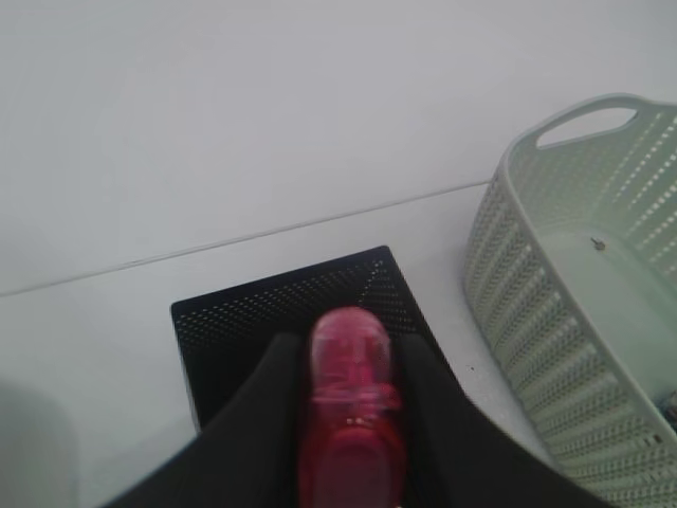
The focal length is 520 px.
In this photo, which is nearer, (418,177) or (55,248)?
(55,248)

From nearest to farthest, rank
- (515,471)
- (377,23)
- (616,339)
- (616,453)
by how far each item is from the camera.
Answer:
(515,471) → (616,453) → (616,339) → (377,23)

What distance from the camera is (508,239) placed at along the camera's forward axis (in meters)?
0.223

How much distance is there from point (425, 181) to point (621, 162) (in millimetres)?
112

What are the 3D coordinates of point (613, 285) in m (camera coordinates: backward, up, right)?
(-0.313, -0.029, 0.163)

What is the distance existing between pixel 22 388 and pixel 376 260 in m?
0.170

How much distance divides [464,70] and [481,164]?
0.327 ft

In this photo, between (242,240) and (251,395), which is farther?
(242,240)

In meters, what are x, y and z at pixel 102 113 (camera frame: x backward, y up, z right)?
(-0.324, 0.076, -0.146)

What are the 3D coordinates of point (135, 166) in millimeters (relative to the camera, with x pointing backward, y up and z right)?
(-306, 41, -119)

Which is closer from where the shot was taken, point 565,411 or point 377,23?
point 565,411

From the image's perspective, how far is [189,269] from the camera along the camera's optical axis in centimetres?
27.4

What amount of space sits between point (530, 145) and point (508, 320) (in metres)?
0.083

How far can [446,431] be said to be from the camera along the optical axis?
8.0cm

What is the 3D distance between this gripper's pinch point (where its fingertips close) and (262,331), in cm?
4.6

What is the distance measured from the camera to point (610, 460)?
0.200 m

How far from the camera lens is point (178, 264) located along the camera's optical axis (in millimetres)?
275

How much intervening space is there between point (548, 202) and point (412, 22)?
0.217m

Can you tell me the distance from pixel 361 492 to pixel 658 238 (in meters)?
0.296

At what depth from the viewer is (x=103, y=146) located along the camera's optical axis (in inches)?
12.19

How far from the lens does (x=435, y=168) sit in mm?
347

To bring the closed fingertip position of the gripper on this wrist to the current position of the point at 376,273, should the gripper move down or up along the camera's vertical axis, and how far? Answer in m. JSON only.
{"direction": "up", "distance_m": 0.019}

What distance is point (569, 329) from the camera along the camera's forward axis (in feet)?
0.651

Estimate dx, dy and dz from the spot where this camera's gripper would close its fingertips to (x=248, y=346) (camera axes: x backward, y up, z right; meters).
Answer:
(-0.034, -0.001, -0.029)

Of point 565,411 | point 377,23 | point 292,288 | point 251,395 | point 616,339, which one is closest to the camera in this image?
point 251,395

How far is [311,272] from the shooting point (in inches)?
6.42

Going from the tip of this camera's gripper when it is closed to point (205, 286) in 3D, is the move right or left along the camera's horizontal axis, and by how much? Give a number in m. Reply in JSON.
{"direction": "left", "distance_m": 0.072}
